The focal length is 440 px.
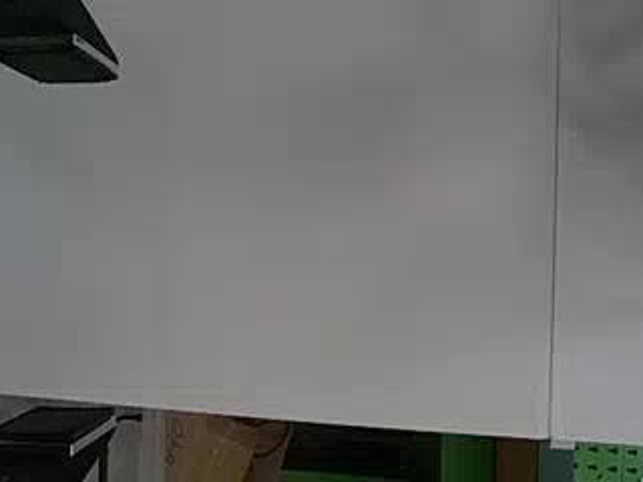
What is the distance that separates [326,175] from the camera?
1.245 ft

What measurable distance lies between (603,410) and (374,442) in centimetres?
78.1

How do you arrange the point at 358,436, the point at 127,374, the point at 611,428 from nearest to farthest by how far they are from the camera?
the point at 611,428, the point at 127,374, the point at 358,436

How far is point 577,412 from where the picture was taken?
1.128 ft

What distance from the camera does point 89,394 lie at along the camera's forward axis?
0.405m

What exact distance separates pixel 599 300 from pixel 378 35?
290mm

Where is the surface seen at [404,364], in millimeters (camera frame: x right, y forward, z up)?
(70, 364, -104)

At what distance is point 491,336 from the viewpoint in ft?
1.164

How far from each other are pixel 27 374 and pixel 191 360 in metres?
0.168

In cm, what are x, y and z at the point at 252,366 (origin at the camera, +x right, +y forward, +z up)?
(-6.1, 38.2, -11.1)

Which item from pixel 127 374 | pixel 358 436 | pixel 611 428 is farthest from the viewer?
pixel 358 436

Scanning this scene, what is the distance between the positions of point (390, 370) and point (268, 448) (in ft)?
1.901

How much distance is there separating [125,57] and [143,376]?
0.300m

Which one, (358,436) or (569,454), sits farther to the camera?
(358,436)

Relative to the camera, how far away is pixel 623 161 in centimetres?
34.5

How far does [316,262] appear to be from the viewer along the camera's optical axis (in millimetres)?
378

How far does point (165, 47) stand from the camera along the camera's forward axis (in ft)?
1.335

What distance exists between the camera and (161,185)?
0.402 metres

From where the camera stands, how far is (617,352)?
0.341 m

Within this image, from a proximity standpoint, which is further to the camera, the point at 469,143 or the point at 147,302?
the point at 147,302

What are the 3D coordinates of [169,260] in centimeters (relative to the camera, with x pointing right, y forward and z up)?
(-13.8, 39.8, -1.7)

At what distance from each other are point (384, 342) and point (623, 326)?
19.3 cm
